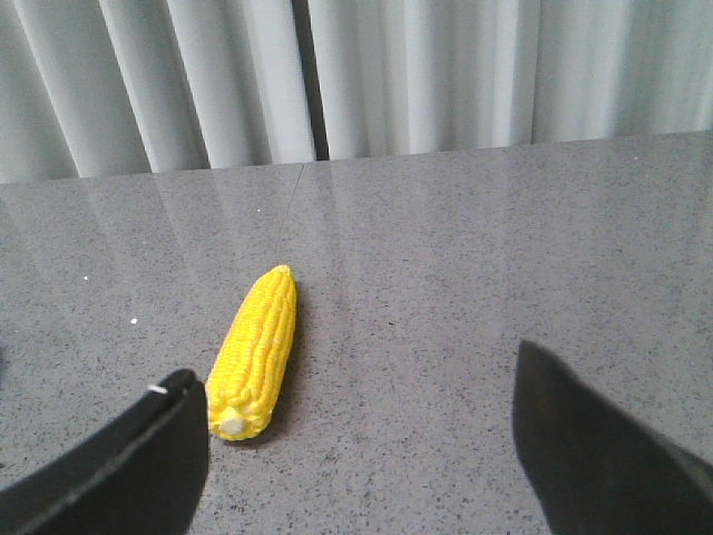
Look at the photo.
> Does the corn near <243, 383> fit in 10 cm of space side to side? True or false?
True.
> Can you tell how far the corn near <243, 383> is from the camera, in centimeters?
Around 34.8 cm.
